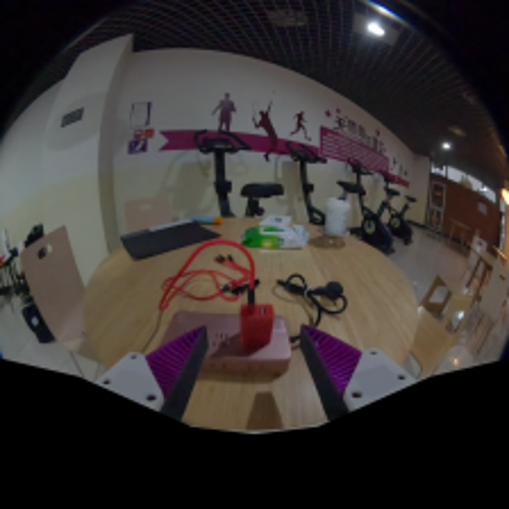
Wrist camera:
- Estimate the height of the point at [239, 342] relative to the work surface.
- 3.0 cm
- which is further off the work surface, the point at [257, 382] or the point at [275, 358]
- the point at [275, 358]
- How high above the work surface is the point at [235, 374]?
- 0.0 cm
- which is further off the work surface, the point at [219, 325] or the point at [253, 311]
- the point at [253, 311]
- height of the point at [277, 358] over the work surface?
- 2.8 cm
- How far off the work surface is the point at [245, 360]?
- 2.7 cm
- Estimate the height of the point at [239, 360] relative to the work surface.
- 2.7 cm
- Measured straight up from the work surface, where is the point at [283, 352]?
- 2.9 cm
